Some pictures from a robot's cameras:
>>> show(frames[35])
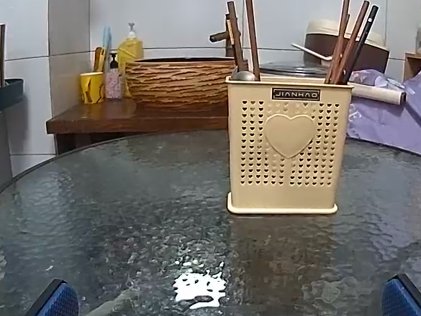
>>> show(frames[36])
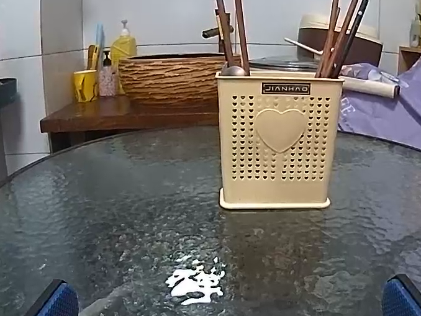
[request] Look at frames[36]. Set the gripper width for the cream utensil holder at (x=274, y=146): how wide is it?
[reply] 5.1 inches
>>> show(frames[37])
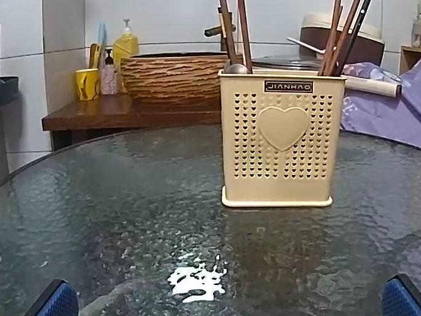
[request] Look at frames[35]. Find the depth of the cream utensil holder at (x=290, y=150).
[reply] 16.7 inches
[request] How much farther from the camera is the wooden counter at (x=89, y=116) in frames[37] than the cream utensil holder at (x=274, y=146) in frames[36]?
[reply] 22.4 inches
